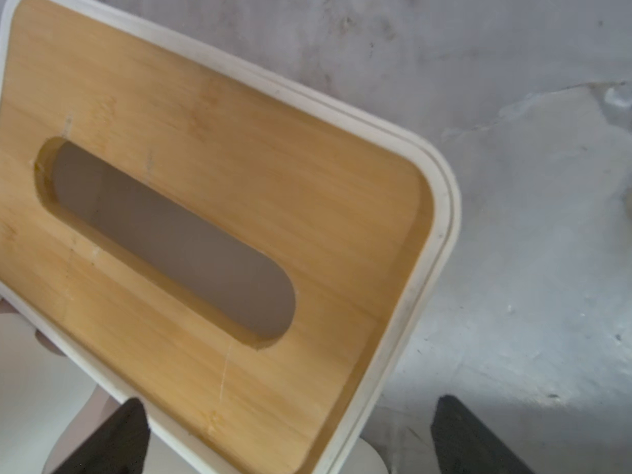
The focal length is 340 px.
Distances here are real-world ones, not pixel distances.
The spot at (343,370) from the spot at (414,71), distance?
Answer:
0.107 meters.
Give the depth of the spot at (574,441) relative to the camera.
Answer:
0.139 meters.
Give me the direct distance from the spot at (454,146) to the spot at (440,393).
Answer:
0.095 meters.
